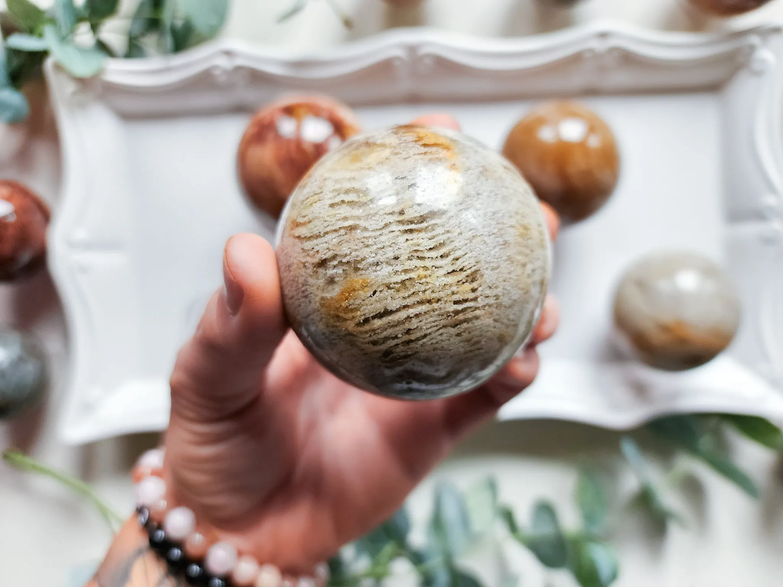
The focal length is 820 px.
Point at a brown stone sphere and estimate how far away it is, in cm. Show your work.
Pixel: (289, 145)
Edges: (245, 189), (336, 100)
Size in pixels = √((336 - 245)² + (189 - 100)²) = 127 px
Actual size ≈ 5.5 cm
Distance from the camera = focal length × actual size / size in pixels = 820 × 5.5 / 127 = 35.5 cm
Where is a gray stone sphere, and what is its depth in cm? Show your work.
Pixel: (676, 311)
Edges: (615, 300), (739, 321)
Size in pixels = √((739 - 615)² + (321 - 300)²) = 126 px
Actual size ≈ 5.6 cm
Distance from the camera = focal length × actual size / size in pixels = 820 × 5.6 / 126 = 36.4 cm
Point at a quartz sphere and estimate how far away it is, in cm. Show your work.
Pixel: (413, 261)
Edges: (350, 139), (477, 383)
Size in pixels = √((477 - 350)² + (383 - 139)²) = 275 px
Actual size ≈ 8.1 cm
Distance from the camera = focal length × actual size / size in pixels = 820 × 8.1 / 275 = 24.2 cm
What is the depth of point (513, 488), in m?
0.42
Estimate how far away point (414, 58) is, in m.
0.39
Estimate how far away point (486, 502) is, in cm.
40.1
